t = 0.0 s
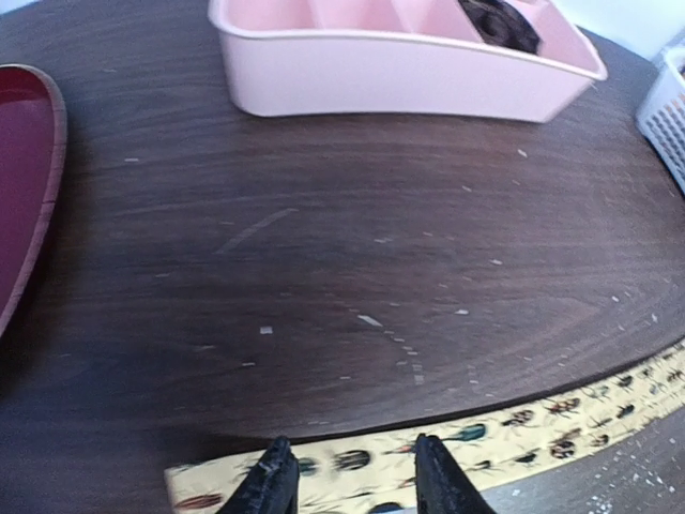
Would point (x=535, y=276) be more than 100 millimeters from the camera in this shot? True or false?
true
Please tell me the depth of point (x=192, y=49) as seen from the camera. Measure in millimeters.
251 millimeters
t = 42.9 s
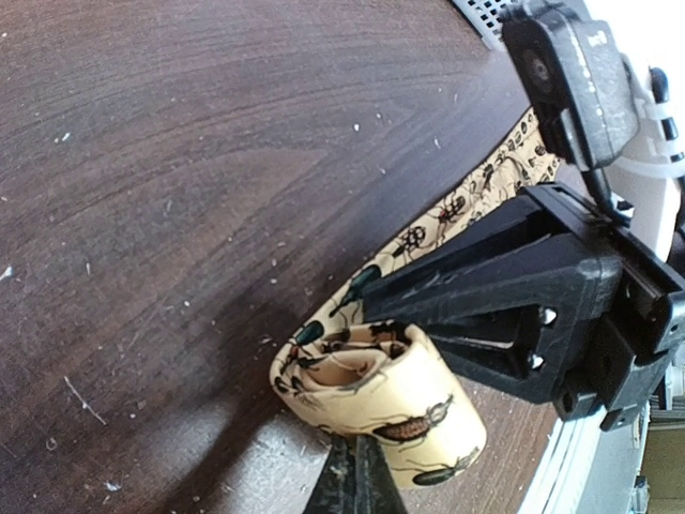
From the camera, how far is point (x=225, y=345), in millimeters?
112 millimeters
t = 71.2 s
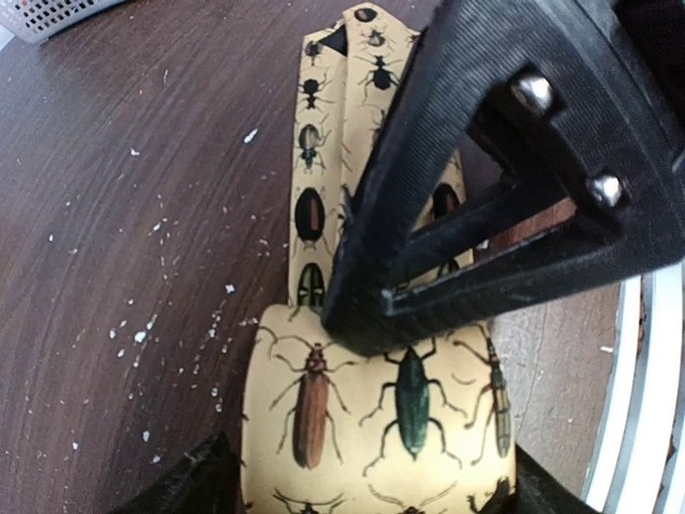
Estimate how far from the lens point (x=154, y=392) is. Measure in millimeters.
120 millimeters
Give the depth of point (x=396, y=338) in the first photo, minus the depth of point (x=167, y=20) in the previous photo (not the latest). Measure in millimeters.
94 millimeters
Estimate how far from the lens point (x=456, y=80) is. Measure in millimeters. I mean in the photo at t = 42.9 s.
256 millimeters
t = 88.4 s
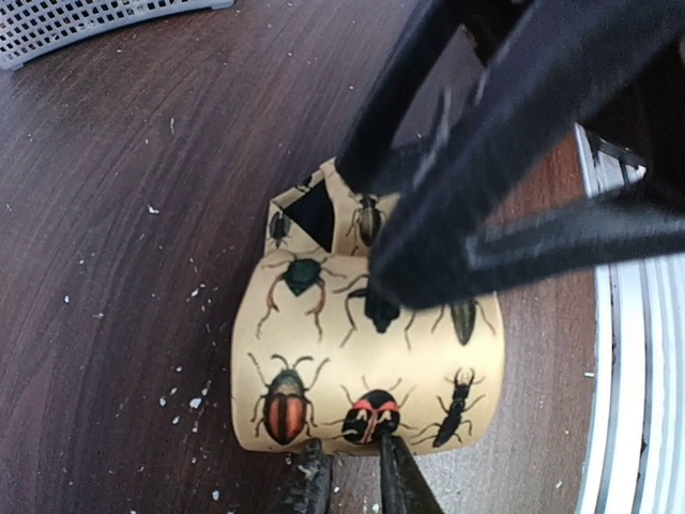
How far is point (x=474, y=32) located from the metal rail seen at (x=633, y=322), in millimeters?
185 millimeters
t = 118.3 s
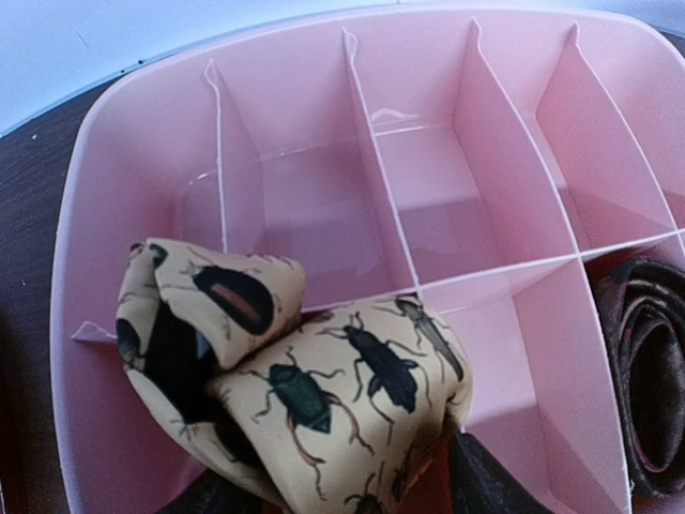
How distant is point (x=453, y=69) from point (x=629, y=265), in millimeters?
125 millimeters
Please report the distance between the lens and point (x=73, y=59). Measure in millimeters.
237 millimeters
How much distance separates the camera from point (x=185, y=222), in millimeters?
191 millimeters
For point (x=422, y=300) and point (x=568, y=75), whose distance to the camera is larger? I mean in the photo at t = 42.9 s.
point (x=422, y=300)
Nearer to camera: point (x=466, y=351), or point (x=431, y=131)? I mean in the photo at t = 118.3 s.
point (x=466, y=351)
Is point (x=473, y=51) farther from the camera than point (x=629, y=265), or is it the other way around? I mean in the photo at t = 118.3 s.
point (x=473, y=51)
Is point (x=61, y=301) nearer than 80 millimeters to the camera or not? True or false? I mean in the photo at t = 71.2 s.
false
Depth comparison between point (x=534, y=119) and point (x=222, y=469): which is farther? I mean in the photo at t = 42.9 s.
point (x=534, y=119)
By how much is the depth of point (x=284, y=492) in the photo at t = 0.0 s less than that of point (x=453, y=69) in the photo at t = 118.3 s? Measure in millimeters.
81 millimeters
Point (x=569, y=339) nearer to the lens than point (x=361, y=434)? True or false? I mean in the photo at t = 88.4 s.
false
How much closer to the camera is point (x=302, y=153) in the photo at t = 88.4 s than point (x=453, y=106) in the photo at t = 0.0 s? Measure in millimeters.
65 millimeters
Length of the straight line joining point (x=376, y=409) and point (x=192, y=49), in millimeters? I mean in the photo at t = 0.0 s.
314 millimeters
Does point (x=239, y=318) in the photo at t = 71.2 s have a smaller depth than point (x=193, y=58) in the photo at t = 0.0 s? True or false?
true
